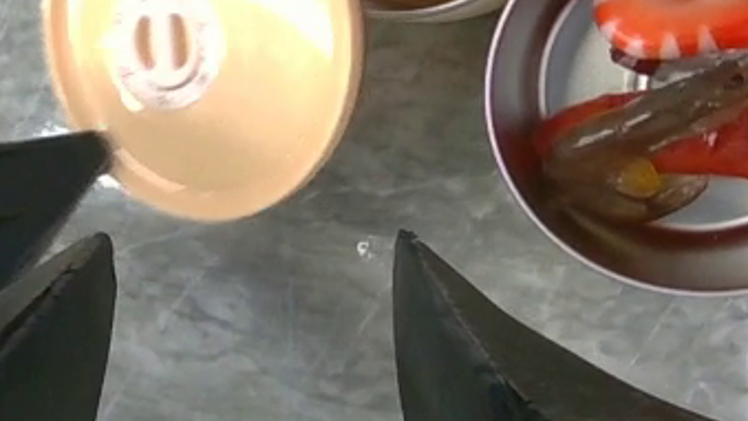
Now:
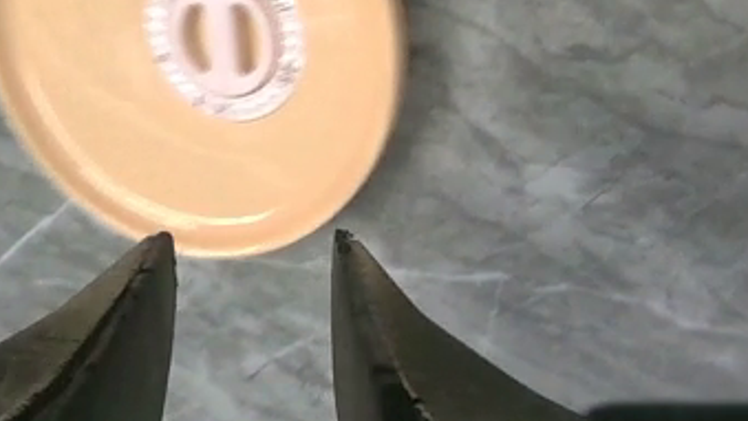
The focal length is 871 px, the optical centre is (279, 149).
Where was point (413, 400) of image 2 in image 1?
on the gripper
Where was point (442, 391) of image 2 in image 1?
on the gripper
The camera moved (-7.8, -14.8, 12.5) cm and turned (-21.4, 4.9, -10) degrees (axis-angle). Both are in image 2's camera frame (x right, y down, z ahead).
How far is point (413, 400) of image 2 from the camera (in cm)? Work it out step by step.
Match in image 1: it moves with the camera, so can't triangulate
Estimated depth ≈ 8.0 cm
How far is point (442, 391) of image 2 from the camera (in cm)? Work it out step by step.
Match in image 1: it moves with the camera, so can't triangulate
Estimated depth ≈ 8.2 cm
